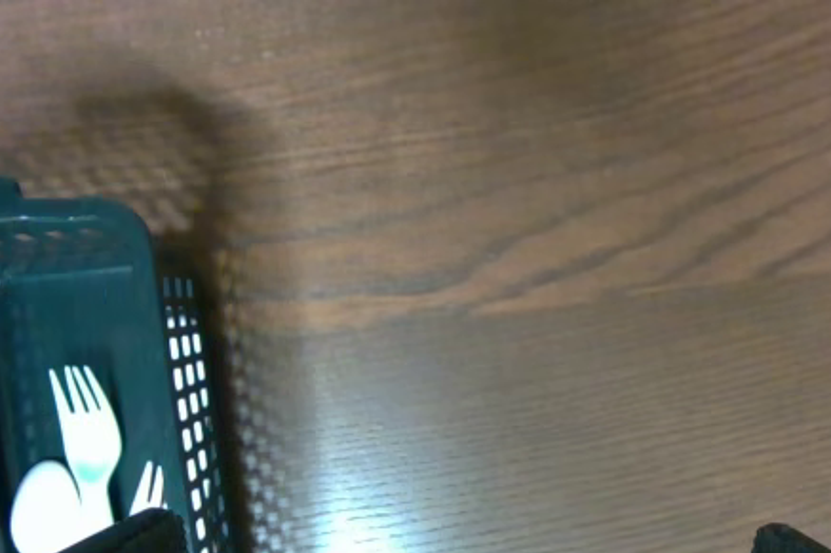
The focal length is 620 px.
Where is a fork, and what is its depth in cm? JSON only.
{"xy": [84, 409], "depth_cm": 28.5}
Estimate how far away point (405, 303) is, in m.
0.298
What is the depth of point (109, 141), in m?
0.288
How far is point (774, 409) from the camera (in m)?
0.309
